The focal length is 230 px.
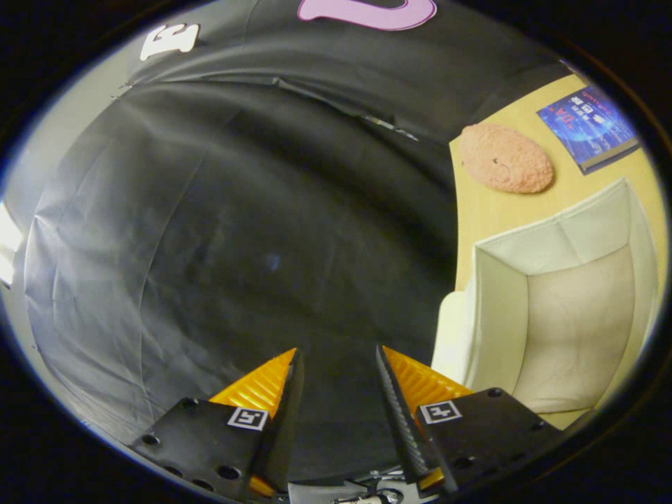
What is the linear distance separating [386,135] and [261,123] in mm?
348

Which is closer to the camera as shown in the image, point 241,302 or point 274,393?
point 274,393

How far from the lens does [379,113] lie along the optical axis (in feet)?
1.854

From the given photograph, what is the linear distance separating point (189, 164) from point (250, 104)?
0.851 feet

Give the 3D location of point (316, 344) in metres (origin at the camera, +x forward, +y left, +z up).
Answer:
(0.463, 0.043, -0.232)

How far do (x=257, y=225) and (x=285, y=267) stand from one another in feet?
0.396

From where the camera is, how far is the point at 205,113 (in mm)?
447

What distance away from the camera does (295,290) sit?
18.49 inches

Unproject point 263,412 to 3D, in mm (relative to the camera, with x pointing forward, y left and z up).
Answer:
(61, 27, -67)

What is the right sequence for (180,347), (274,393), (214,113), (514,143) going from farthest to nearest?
(214,113)
(180,347)
(514,143)
(274,393)

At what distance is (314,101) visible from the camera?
1.714 ft

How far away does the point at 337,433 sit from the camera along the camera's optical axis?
42.0 centimetres

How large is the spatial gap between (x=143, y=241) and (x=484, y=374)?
0.651 metres

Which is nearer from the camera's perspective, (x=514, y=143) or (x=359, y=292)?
(x=514, y=143)

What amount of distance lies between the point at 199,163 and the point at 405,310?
653 millimetres

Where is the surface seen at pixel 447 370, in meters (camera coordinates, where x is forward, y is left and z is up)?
(0.338, -0.209, -0.253)

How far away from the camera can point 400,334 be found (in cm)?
52.2

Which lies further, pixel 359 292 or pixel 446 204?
pixel 446 204

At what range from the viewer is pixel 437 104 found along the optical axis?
0.476 meters

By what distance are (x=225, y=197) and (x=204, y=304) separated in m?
0.266

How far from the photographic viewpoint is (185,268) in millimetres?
411

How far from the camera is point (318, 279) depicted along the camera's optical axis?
0.486 m

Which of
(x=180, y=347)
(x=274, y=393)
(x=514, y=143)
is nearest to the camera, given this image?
(x=274, y=393)
